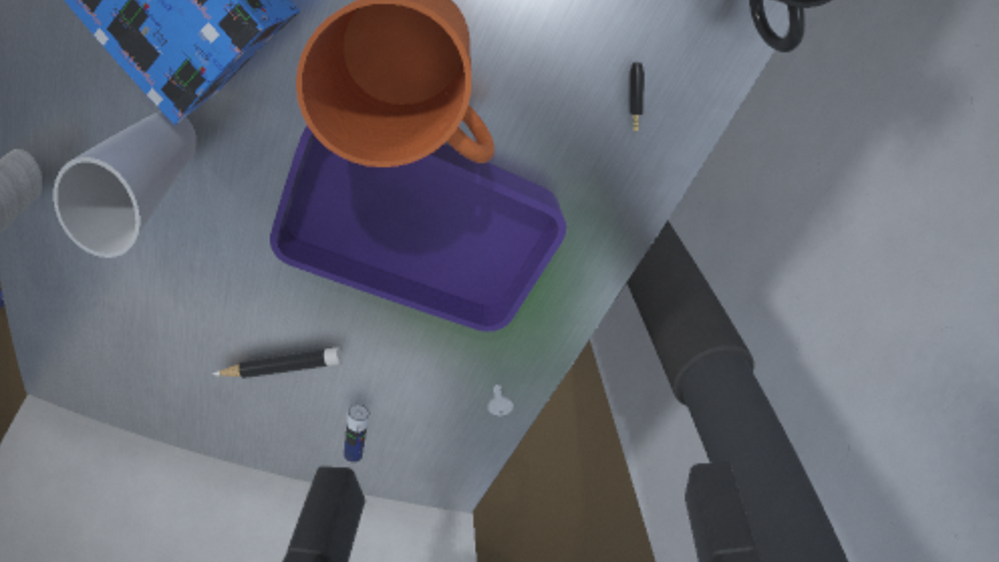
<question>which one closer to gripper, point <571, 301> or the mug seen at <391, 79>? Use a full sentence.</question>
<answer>Checking point <571, 301> against the mug seen at <391, 79>, the one nearer my gripper is the mug seen at <391, 79>.</answer>
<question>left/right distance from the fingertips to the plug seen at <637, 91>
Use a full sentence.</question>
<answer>The TCP must translate sideways to align with the plug seen at <637, 91>, by 67 mm to the right.</answer>
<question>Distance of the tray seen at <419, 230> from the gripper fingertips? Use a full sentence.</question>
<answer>From the fingertips, the distance to the tray seen at <419, 230> comes to 319 mm.</answer>
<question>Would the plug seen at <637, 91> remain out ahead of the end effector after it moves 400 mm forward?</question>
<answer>No.</answer>
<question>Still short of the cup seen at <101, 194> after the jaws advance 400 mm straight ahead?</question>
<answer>No.</answer>
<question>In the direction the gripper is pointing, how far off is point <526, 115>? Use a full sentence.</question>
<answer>The approach depth from the fingertips to point <526, 115> is about 304 mm.</answer>
